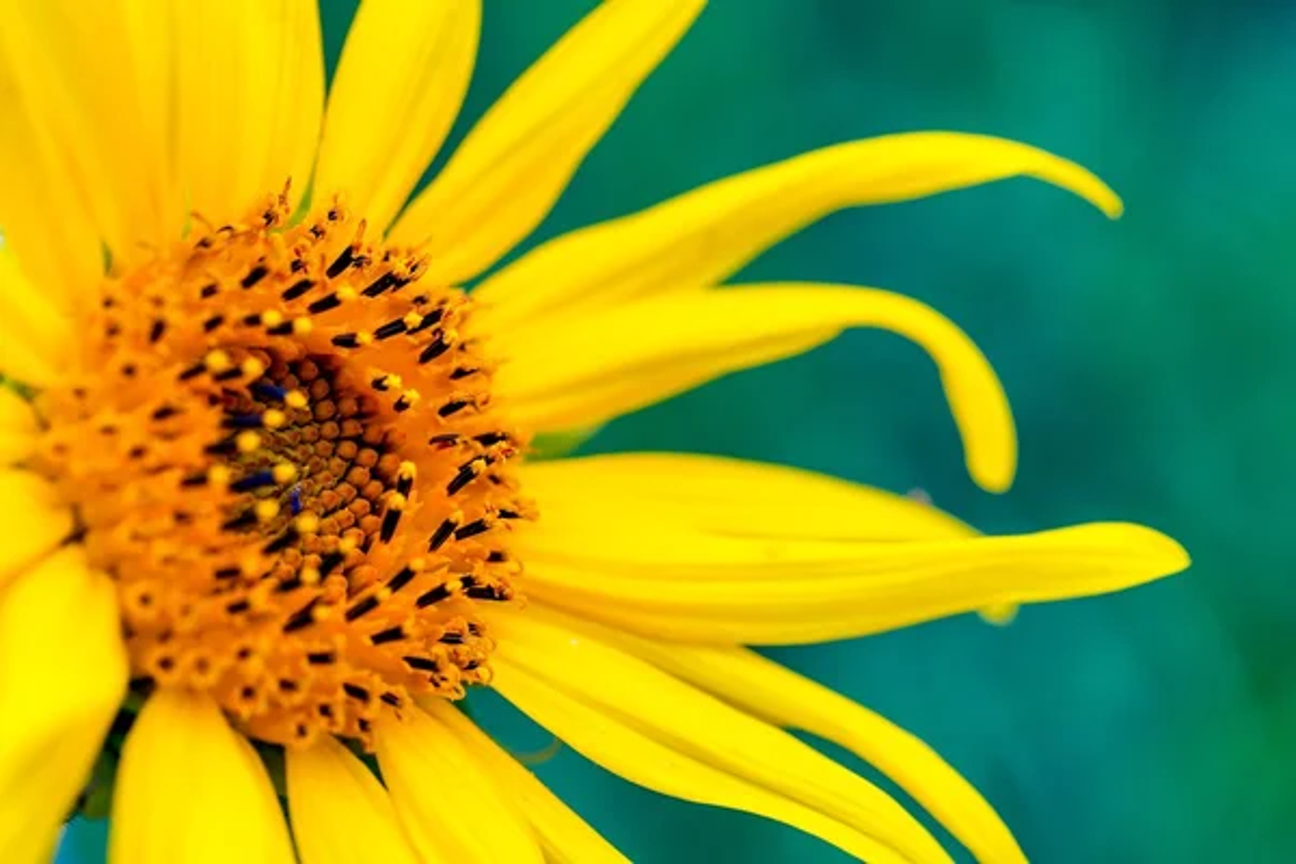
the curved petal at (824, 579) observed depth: 10.9 cm.
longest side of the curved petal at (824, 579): 2.8 cm.
